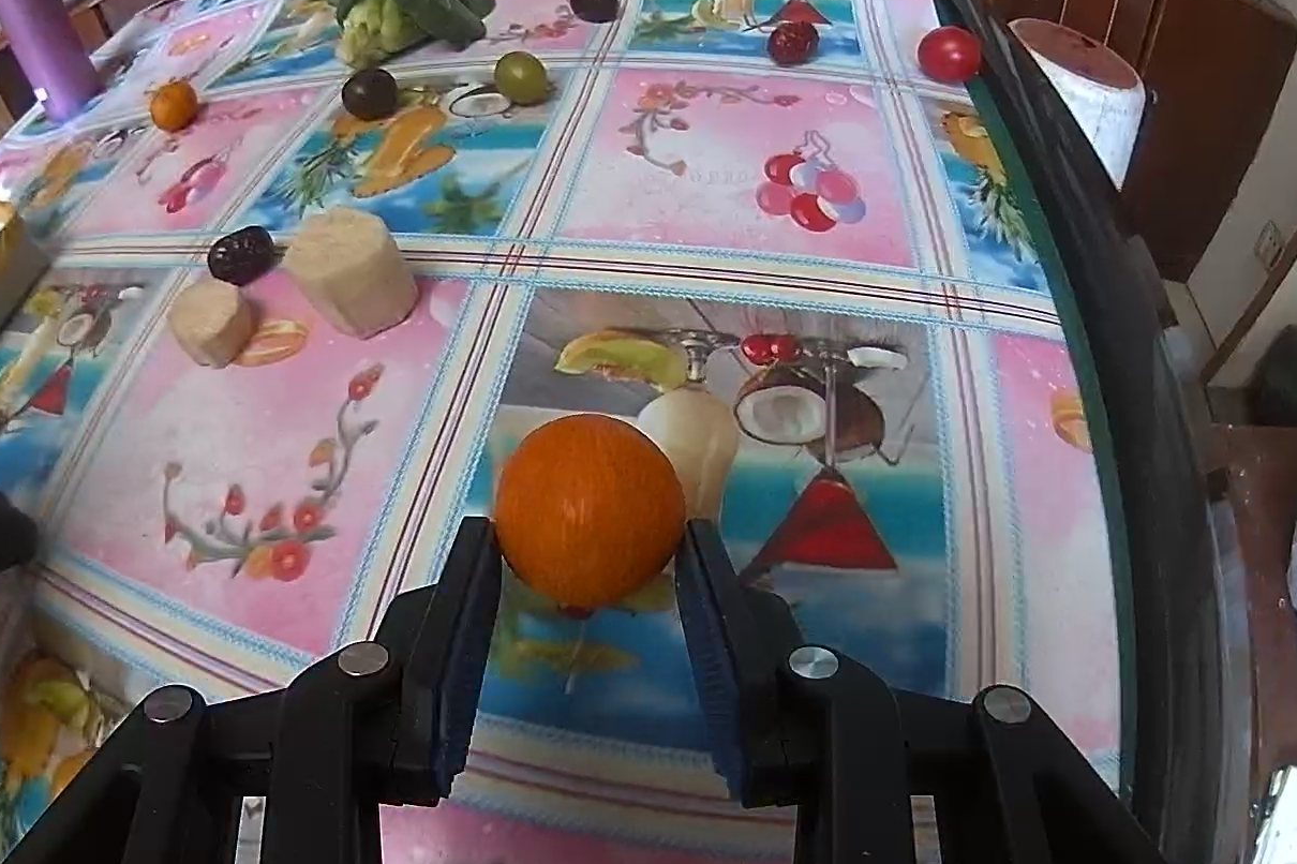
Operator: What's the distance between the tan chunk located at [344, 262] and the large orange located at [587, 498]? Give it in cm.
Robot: 11.4 cm
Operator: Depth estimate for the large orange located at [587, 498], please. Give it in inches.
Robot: 4.3 in
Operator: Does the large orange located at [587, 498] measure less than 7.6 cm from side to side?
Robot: Yes
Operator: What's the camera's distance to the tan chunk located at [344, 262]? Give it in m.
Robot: 0.182 m
